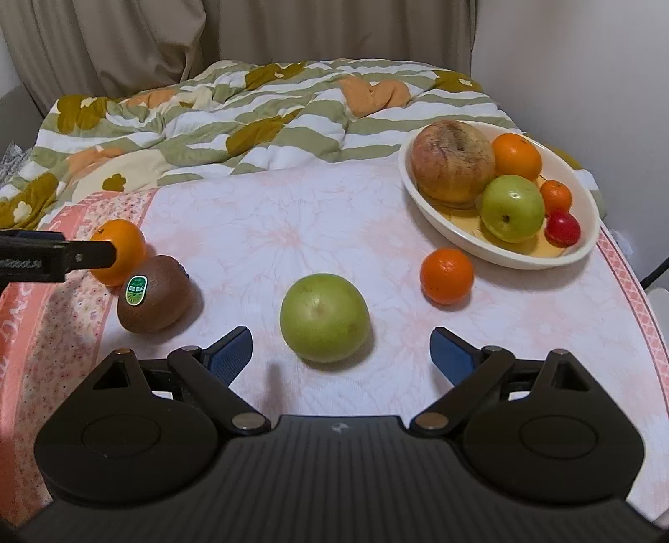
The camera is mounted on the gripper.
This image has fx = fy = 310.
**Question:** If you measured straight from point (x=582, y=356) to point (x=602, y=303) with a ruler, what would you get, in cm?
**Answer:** The distance is about 6.3 cm.

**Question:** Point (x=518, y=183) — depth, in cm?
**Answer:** I'd estimate 20.5 cm.

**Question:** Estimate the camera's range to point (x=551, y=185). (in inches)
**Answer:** That's 9.4 in.

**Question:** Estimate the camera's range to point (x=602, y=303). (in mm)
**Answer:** 195 mm.

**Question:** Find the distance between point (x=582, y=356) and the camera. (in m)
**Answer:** Point (x=582, y=356) sits about 0.171 m away.

